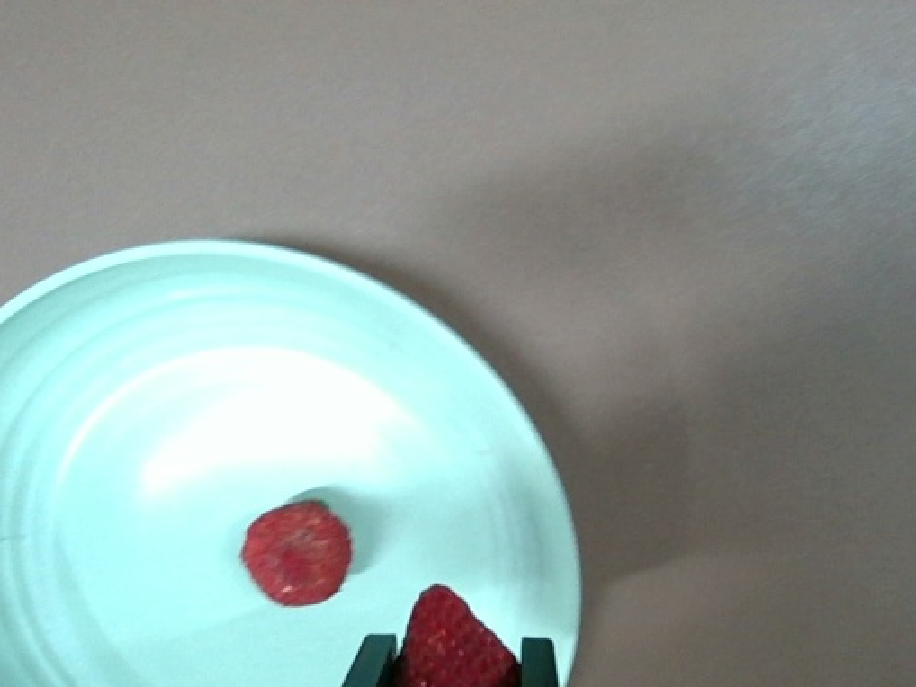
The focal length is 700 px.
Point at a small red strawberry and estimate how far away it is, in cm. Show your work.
Position in the image: (297, 547)
Edge pixels: (254, 580), (344, 527)
Span in pixels = √((344 − 254)² + (580 − 527)²) = 104 px
Real span ≈ 2.9 cm
Distance = focal length × real span / span in pixels = 700 × 2.9 / 104 = 19.5 cm
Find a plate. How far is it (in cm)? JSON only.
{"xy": [164, 391], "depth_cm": 20.7}
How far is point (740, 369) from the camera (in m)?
0.210
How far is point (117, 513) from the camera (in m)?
0.215
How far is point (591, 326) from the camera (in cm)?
20.8
